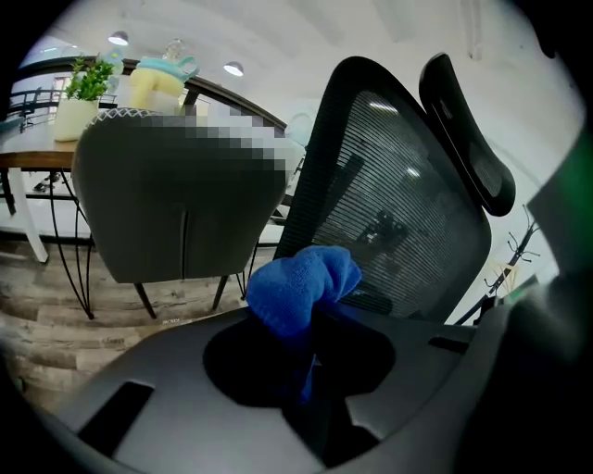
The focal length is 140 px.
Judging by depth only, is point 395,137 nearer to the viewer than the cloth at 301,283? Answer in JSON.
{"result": false}
